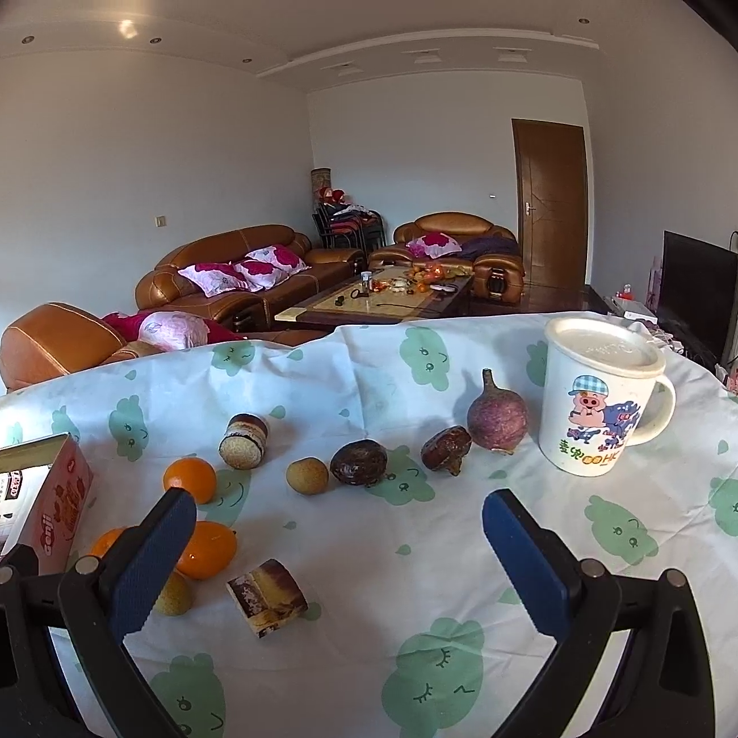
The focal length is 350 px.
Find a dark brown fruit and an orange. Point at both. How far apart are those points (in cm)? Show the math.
Dark brown fruit: pixel (360, 462), depth ≈ 22.7 cm
Orange: pixel (209, 552), depth ≈ 17.0 cm
Offset in the image plane ≈ 9.6 cm
Depth offset = 22.7 - 17.0 = 5.7 cm
Straight-line distance = √(offset in the image plane² + depth offset²) = √(9.6² + 5.7²) = 11.2 cm
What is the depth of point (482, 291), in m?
2.92
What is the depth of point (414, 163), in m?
3.46
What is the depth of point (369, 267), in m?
3.33
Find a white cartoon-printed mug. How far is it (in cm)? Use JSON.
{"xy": [603, 372], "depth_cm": 16.6}
